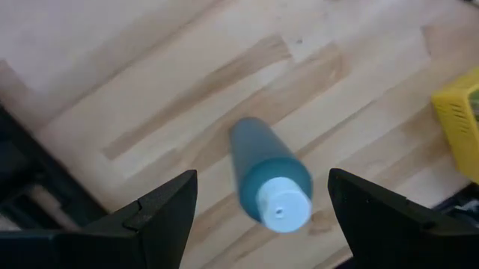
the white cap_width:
1 inch
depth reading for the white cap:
5 inches
